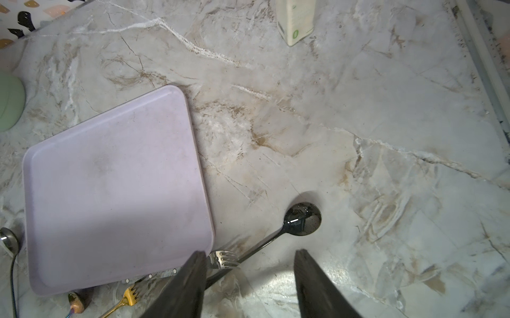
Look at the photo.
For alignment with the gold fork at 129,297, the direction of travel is left.
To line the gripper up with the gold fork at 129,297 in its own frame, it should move 197 millimetres to the left and 228 millimetres down.
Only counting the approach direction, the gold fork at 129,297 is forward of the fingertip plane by 99 millimetres.
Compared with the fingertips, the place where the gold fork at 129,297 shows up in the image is lower.
